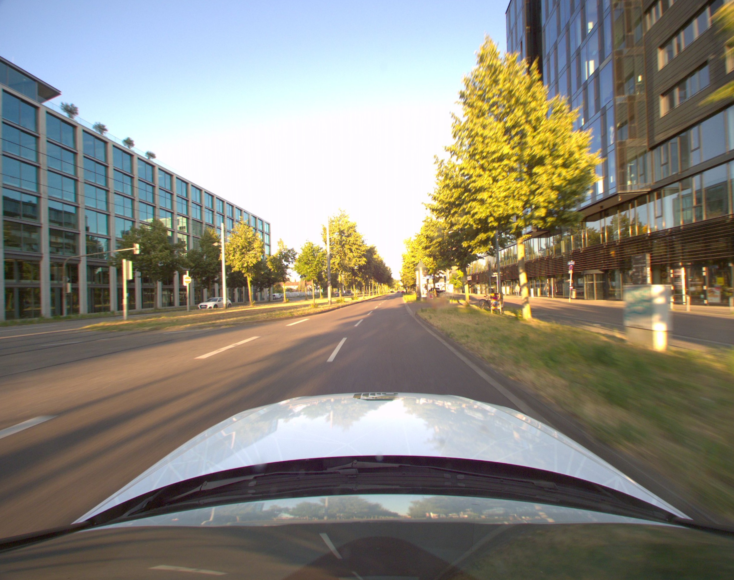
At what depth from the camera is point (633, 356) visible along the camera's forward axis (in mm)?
4995

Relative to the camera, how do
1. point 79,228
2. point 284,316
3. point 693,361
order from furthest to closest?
point 79,228
point 284,316
point 693,361

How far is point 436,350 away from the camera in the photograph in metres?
6.92

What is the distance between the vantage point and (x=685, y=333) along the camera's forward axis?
8831mm

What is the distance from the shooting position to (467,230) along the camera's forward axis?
1188 cm

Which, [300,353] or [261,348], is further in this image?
[261,348]

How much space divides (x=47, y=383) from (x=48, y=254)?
142ft

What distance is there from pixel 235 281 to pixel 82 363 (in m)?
52.5

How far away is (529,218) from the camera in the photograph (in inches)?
369

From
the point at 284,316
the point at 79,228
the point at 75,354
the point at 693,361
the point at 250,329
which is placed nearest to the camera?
the point at 693,361

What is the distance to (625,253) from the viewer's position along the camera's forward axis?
2168 centimetres

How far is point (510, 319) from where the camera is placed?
12348 millimetres

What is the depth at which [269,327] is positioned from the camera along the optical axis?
38.9 ft

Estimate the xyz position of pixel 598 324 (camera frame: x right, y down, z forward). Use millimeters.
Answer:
(9094, 1451, 11021)

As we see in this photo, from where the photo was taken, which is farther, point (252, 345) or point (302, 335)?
point (302, 335)

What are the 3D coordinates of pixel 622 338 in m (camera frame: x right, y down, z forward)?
(6.32, 1.25, 6.92)

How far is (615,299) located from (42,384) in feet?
106

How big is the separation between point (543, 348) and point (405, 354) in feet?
9.47

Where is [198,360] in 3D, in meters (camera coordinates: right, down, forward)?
(-3.92, 1.60, 6.18)

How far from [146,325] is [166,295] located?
1842 inches

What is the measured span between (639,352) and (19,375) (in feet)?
39.4

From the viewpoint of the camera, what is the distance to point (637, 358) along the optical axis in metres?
4.94

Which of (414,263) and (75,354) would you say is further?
(414,263)
